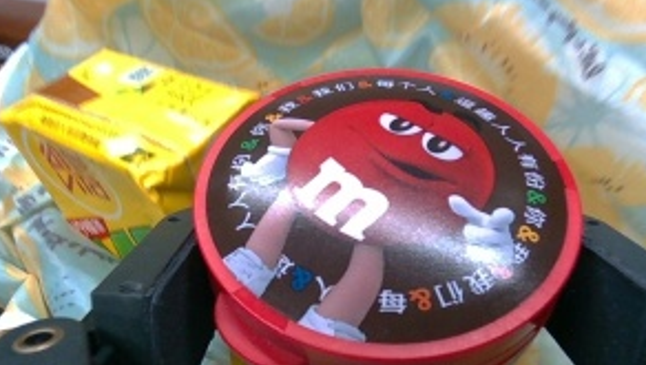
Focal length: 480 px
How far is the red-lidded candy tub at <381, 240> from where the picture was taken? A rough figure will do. The depth is 73 millimetres.
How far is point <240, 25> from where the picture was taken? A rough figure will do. The depth is 193 millimetres.
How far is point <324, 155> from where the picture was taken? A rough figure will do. The depth is 85 millimetres.
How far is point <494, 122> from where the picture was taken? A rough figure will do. The depth is 90 millimetres.
